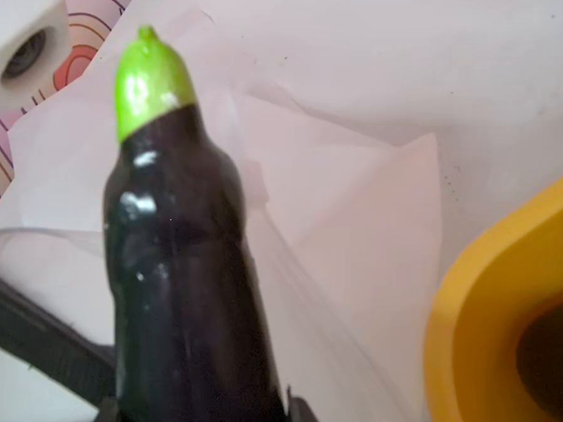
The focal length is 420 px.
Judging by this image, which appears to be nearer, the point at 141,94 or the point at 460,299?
the point at 141,94

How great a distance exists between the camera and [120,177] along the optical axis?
0.274 ft

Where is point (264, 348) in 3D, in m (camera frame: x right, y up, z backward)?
(-0.004, -0.025, -0.085)

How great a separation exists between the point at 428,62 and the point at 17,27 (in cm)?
25.4

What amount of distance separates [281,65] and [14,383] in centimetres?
31.2

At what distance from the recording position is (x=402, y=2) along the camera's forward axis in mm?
328

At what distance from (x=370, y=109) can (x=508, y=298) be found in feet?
0.529

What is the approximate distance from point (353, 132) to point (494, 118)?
77 mm

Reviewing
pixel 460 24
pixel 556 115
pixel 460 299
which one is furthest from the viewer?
pixel 460 24

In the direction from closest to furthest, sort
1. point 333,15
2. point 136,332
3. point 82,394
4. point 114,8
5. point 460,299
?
point 136,332 < point 82,394 < point 460,299 < point 333,15 < point 114,8

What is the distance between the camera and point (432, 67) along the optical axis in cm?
28.6

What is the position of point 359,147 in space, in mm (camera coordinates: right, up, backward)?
(47, 38, -280)

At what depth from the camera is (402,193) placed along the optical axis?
0.824 ft

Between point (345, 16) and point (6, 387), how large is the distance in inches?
13.32

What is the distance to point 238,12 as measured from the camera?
1.431 feet

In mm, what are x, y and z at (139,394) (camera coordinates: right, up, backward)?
(-27, -31, -77)

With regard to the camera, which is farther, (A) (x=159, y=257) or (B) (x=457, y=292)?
(B) (x=457, y=292)

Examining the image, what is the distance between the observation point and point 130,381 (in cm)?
7.8

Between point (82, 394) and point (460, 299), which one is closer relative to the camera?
point (82, 394)

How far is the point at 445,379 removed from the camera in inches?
5.25

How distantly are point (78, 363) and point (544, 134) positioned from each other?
9.19 inches

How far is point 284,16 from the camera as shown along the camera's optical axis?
1.286ft

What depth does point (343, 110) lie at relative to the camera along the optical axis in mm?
301
